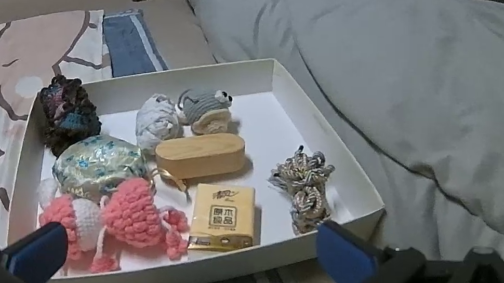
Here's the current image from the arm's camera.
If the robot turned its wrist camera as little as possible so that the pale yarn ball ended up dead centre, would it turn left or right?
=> left
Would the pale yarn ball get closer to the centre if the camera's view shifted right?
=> no
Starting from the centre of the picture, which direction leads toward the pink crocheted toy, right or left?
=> left
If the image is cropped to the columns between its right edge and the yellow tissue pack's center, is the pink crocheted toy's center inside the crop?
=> no
